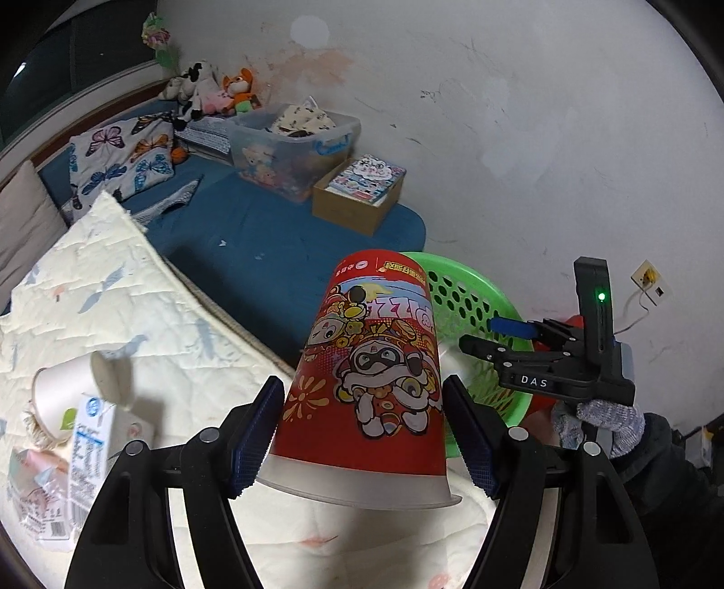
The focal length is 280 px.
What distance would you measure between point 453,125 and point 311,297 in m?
0.649

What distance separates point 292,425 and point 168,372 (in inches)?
7.37

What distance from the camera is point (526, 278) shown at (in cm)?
84.4

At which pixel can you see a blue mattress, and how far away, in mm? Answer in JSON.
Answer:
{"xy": [272, 254], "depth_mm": 720}

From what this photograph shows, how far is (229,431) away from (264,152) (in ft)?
3.003

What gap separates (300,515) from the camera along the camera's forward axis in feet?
0.524

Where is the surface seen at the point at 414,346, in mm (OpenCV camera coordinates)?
(21, 15, 109)

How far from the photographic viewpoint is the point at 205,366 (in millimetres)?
214

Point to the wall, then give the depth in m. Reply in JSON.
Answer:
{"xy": [498, 113], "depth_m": 0.563}

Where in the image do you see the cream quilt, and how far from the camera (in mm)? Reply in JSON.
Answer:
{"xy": [150, 326], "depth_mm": 224}

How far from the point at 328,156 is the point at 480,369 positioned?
750mm

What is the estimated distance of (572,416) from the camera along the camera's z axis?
0.185 metres

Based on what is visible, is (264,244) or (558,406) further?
(264,244)

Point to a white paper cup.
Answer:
(68, 399)

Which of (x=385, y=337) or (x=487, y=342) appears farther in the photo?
(x=487, y=342)

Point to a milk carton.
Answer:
[86, 458]

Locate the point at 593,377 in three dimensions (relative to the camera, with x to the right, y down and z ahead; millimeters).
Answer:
(170, 50, 146)

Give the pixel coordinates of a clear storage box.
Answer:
(294, 150)

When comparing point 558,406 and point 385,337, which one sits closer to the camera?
point 385,337

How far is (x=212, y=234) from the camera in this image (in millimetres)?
738

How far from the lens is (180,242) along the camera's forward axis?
2.317 ft

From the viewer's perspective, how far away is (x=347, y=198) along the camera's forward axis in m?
0.741

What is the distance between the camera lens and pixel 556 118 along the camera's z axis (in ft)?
1.541
